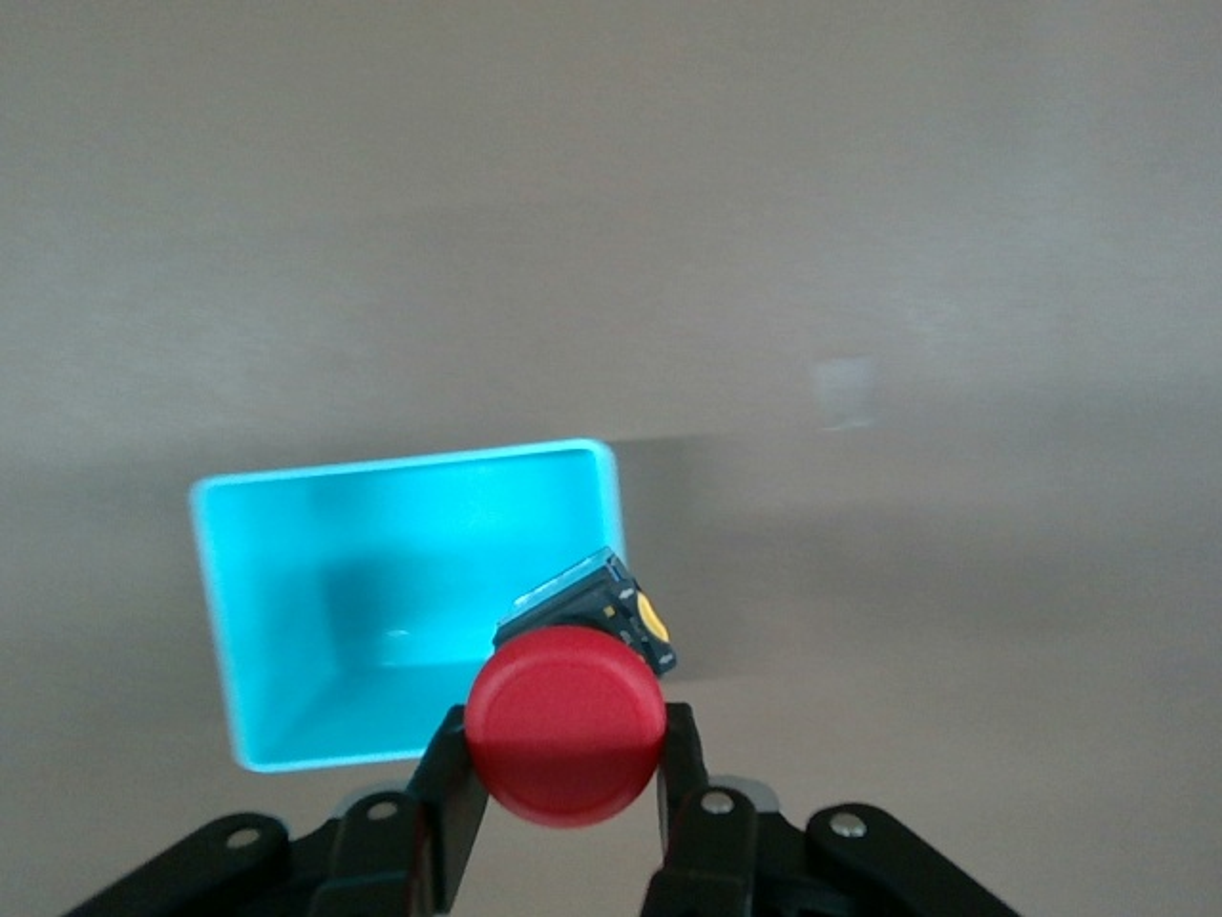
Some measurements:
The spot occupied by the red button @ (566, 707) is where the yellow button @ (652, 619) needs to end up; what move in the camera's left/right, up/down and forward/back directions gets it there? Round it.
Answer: left: 0.02 m / down: 0.01 m / back: 0.04 m
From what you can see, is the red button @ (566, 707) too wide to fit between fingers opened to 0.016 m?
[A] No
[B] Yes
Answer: B
